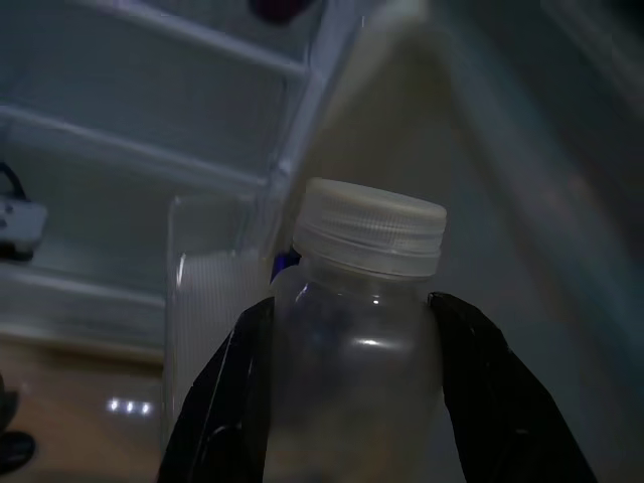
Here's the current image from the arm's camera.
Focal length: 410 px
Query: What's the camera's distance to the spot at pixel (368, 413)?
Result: The spot at pixel (368, 413) lies at roughly 97 mm from the camera.
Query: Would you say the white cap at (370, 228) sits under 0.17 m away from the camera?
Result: Yep
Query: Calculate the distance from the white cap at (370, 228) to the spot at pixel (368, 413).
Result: The actual distance between the white cap at (370, 228) and the spot at pixel (368, 413) is close to 45 mm.
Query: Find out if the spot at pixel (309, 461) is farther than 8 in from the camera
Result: Nope
